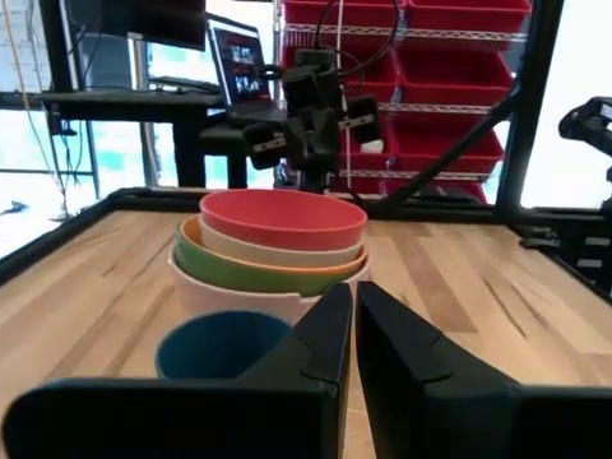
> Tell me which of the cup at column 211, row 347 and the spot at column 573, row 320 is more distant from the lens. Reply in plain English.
Comparing the cup at column 211, row 347 with the spot at column 573, row 320, the object at greater depth is the spot at column 573, row 320.
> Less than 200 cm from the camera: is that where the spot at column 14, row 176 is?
No.
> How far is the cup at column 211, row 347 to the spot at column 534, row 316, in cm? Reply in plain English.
The cup at column 211, row 347 and the spot at column 534, row 316 sit about 38.2 cm from each other.
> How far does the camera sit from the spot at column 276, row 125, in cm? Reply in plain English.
The z-distance from the camera to the spot at column 276, row 125 is 58.7 cm.
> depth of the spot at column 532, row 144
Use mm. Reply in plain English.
From the viewpoint of this photo, the spot at column 532, row 144 is 740 mm away.
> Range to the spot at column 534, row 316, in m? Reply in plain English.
The camera is separated from the spot at column 534, row 316 by 0.461 m.
